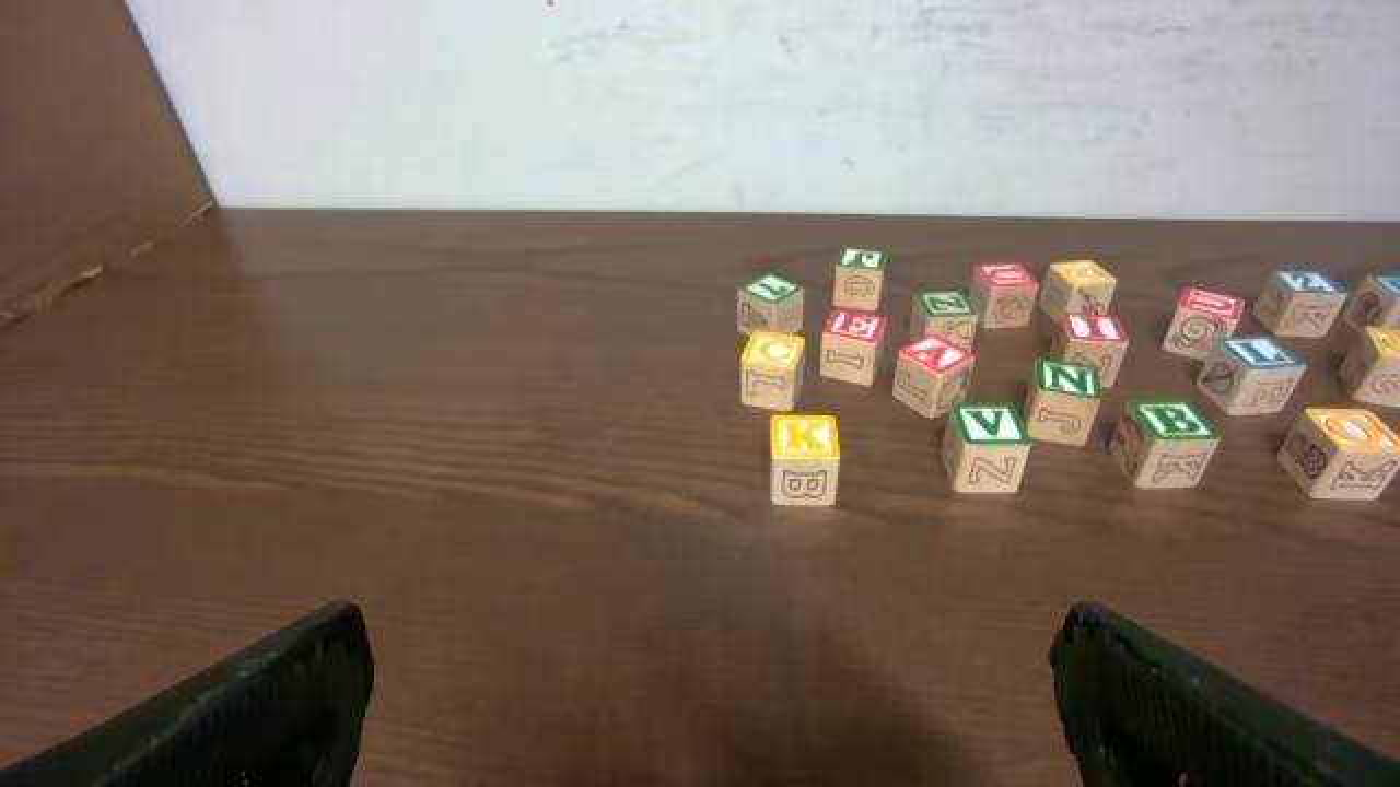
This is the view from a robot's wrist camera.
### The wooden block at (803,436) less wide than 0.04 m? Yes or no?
yes

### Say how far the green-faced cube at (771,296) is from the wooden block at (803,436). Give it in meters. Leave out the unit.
0.129

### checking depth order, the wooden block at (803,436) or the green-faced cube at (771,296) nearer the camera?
wooden block

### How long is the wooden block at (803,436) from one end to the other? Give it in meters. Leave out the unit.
0.041

